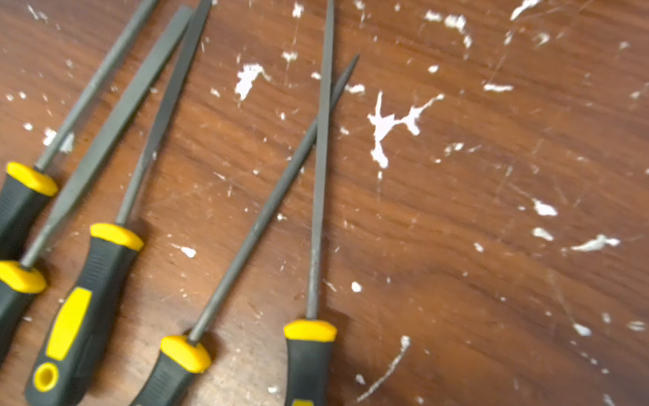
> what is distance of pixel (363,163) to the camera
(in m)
About 0.141 m from the camera.
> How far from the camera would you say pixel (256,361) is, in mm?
Around 127 mm.
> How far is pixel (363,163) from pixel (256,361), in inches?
That's roughly 3.1 in.
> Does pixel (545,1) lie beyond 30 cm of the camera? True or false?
false
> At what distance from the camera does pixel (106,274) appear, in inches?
I'd say 5.1 in.
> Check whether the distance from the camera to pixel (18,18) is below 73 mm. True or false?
false
